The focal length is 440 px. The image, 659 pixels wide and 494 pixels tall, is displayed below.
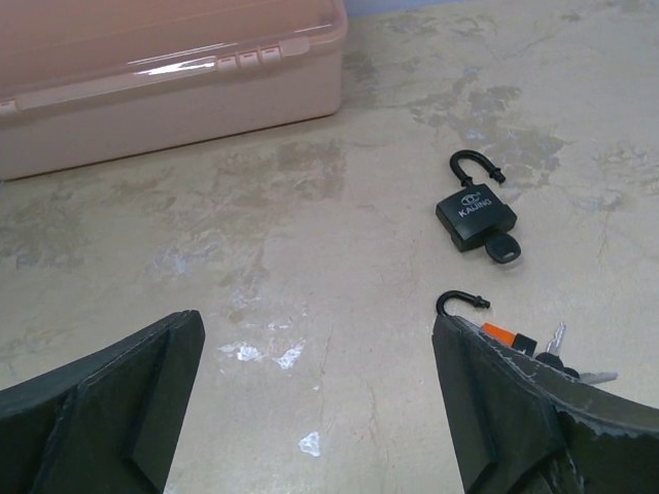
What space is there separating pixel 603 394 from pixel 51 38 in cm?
44.5

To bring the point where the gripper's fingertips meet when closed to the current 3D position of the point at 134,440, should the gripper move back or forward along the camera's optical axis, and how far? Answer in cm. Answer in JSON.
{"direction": "back", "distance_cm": 4.8}

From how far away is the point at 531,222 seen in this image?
0.406 m

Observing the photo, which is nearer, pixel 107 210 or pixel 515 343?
pixel 515 343

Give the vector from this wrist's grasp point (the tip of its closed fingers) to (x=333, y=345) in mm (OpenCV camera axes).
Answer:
(7, 57, 221)

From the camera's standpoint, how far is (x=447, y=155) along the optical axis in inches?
17.96

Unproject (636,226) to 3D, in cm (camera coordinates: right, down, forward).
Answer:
(27.9, -1.8, 39.1)

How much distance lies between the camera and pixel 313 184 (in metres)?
0.457

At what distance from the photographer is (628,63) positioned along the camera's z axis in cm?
49.4

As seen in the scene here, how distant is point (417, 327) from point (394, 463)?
10.6 cm

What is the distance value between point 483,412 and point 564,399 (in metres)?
0.026

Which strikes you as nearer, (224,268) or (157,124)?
(224,268)

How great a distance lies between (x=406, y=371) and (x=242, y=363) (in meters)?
0.136

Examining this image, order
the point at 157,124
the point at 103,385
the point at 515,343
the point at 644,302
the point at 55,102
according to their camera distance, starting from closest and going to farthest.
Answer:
the point at 103,385 < the point at 515,343 < the point at 644,302 < the point at 55,102 < the point at 157,124

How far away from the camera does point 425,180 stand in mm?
443

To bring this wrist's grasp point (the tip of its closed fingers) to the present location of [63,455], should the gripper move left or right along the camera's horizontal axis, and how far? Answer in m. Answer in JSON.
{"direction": "left", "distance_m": 0.040}

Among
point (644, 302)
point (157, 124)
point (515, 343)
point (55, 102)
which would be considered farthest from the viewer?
point (157, 124)

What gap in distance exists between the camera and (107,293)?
0.420 metres

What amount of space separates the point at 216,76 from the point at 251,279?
0.191 m

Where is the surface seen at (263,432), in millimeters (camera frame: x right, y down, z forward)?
(-51, 144, 341)

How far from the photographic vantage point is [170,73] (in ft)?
1.309

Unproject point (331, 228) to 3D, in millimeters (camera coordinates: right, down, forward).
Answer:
(2, -17, 427)

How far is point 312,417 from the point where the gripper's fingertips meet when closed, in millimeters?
222

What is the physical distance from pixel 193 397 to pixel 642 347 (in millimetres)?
361

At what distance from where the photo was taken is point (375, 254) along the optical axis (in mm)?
408

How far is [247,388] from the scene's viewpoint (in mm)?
360
